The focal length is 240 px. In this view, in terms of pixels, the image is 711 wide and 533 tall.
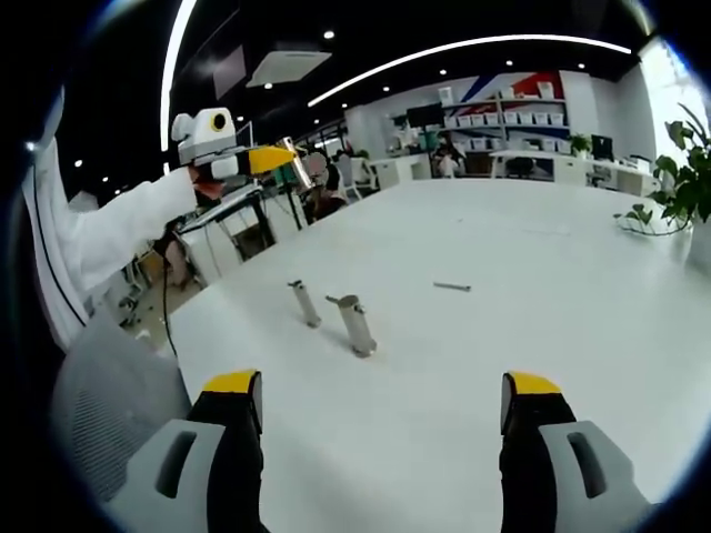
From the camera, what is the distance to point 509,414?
71mm

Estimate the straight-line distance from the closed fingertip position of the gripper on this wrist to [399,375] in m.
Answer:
0.084

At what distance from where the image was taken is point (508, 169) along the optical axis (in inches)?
133.94

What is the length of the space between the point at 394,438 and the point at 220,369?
0.237 meters

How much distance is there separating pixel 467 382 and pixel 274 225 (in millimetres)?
2255

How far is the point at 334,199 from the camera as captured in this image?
246.2cm

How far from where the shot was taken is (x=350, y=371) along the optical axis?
216 mm

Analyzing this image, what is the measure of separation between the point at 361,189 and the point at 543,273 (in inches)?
132.64

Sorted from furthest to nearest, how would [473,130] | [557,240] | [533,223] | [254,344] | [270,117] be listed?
1. [473,130]
2. [270,117]
3. [533,223]
4. [557,240]
5. [254,344]

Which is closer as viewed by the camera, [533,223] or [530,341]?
[530,341]

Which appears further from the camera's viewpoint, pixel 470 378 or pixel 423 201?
pixel 423 201

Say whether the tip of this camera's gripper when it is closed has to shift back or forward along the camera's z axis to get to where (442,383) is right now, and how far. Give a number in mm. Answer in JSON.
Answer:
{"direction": "forward", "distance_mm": 55}

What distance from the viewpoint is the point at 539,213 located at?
0.454 m

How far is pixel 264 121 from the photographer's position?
60.60 inches

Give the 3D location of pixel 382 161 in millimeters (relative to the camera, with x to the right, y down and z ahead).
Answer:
(182, -1686, 3350)

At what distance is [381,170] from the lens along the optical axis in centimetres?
336.2

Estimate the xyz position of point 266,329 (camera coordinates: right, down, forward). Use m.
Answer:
(-0.149, 0.083, 0.305)

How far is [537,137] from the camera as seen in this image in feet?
11.077

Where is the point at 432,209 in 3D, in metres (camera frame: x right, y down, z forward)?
(0.172, -0.171, 0.623)

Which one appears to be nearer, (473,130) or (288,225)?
(288,225)

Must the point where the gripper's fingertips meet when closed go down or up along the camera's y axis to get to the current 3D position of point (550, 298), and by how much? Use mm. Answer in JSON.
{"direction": "up", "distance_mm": 29}

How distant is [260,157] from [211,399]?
217mm

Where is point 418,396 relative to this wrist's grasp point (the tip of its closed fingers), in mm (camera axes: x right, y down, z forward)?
(36, 44, 49)

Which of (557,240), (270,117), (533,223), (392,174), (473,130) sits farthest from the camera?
(473,130)

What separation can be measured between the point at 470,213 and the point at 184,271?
12.745 ft

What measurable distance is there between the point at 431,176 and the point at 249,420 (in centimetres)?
417.7

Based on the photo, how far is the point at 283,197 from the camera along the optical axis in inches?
81.85
